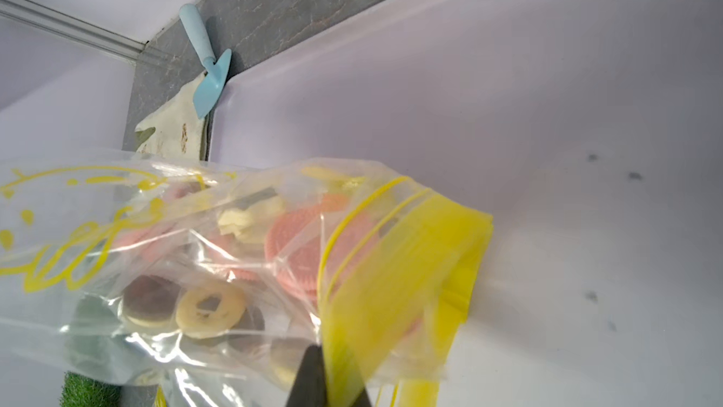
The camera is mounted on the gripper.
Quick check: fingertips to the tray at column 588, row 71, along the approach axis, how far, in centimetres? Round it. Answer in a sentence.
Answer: Measured along the approach axis, the fingertips are short of the tray at column 588, row 71 by 9 centimetres.
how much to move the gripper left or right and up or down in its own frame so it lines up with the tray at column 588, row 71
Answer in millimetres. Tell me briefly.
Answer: Move 110 millimetres to the right and 51 millimetres up.
